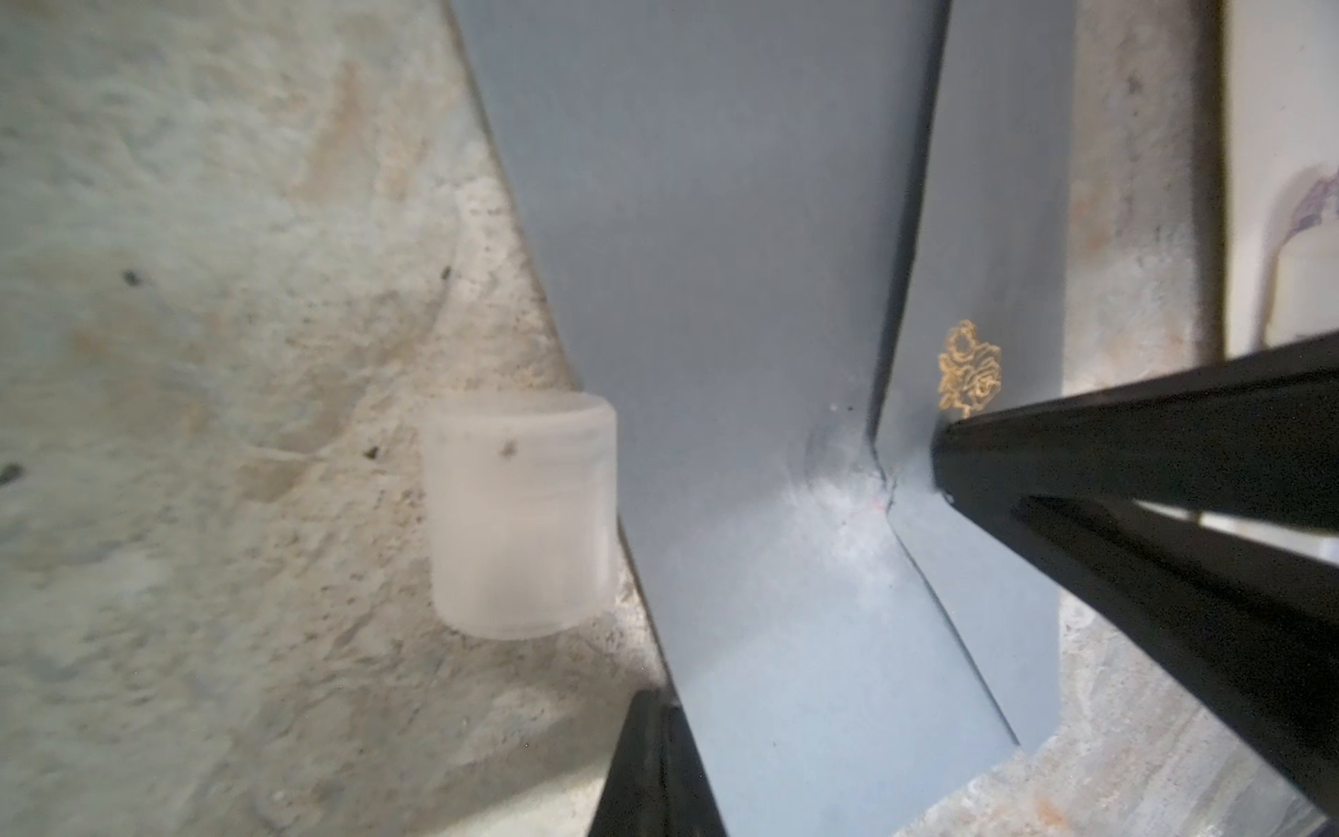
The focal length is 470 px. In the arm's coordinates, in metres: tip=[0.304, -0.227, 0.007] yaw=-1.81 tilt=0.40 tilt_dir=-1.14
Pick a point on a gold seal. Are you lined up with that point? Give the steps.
Gold seal: pixel (969, 361)
Where the gripper would land: (640, 711)
Error right in the image ≈ 0.070 m
Error up in the image ≈ 0.066 m
Image right, in the arm's axes = (cos(yaw), sin(yaw)) = (cos(-1.81), sin(-1.81)) = (-0.237, -0.972)
Image up, in the arm's axes = (-sin(yaw), cos(yaw)) = (0.972, -0.237)
Move = error right · image right + error up · image up = 0.070 · (-0.237, -0.972) + 0.066 · (0.972, -0.237) = (0.048, -0.084) m
Target = tip + move = (0.304, -0.227) + (0.048, -0.084) = (0.352, -0.311) m
Length of the move = √(0.048² + (-0.084)²) = 0.097 m
Lined up (within 0.02 m)? 0.097 ≥ 0.02, so no
